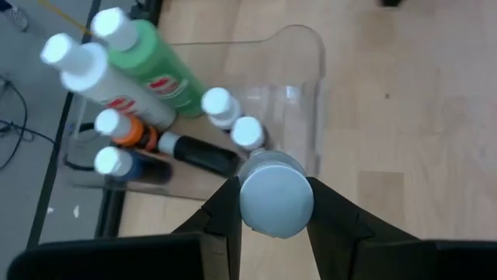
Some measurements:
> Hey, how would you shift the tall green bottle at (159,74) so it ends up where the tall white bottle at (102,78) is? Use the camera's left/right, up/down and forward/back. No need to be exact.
Left: 42 mm, down: 8 mm, back: 18 mm
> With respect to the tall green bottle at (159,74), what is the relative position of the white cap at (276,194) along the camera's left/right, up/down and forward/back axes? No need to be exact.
Right: 90 mm, down: 78 mm, back: 142 mm
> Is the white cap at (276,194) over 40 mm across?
No
